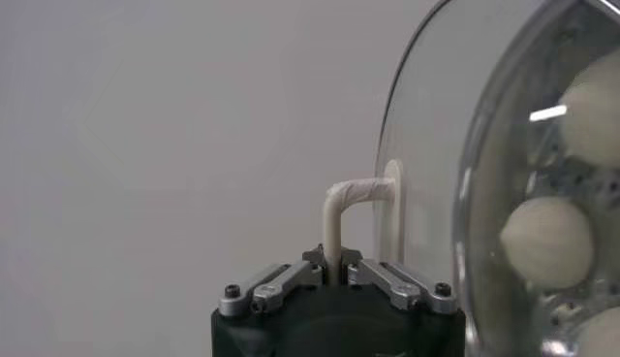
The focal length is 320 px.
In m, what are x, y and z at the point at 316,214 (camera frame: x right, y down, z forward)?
(0.007, 0.054, 0.494)

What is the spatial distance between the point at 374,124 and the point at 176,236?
0.36m

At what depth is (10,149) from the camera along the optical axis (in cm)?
53.0

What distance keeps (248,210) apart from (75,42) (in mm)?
405

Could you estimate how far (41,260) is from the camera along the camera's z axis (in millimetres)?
530

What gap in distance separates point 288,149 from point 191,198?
0.17 meters

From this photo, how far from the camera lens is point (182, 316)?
1.691 ft

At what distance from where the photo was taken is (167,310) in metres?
0.52

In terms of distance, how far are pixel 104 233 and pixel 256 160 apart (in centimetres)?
28.4

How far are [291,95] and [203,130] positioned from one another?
149mm

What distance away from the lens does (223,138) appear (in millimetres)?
502

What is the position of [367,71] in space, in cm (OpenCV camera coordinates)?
(8.7, -16.7, 49.2)

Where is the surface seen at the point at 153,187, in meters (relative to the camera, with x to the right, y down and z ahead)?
(-0.257, 0.013, 0.515)

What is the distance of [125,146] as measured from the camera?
1.700 ft

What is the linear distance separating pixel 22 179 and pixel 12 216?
65mm

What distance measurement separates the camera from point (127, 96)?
0.52 metres

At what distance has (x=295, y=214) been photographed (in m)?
0.49

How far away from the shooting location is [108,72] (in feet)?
1.71
